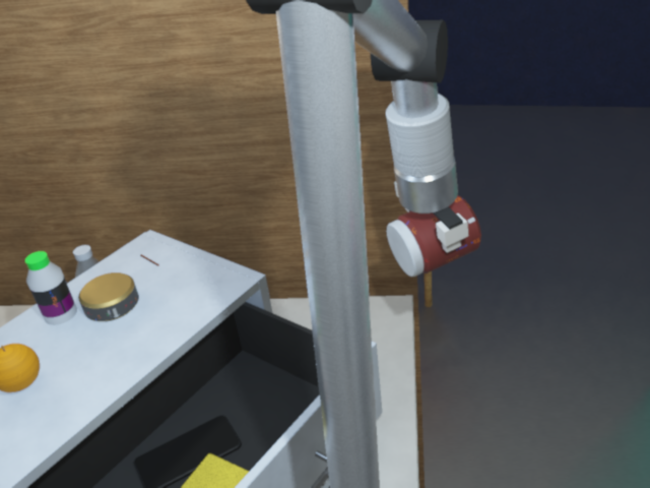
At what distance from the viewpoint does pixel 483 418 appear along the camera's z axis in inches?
84.26

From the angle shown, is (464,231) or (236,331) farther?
(236,331)

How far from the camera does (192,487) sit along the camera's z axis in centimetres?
88.3

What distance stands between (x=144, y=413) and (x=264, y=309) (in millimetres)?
241

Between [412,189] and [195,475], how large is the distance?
0.482 metres

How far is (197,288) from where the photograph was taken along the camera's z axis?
103.9 centimetres

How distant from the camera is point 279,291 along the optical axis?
52.87 inches

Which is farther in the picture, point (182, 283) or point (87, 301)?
point (182, 283)

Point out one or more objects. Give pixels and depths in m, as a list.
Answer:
- bottle [50,290]: 0.967 m
- phone [186,452]: 0.970 m
- can [109,297]: 0.985 m
- jar [425,242]: 0.865 m

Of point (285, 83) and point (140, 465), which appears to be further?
point (140, 465)

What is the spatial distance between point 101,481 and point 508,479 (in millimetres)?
1362

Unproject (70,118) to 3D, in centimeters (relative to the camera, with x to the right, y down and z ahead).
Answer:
(-44.6, -22.0, 115.7)

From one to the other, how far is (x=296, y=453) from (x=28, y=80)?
2.538 ft

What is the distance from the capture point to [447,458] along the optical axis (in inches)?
80.00

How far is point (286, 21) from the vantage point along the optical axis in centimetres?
42.0

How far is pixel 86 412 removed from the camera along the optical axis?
0.848 metres

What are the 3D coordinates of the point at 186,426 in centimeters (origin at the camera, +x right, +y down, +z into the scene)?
(-21.4, 28.2, 102.1)

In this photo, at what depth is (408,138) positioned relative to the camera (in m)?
0.770
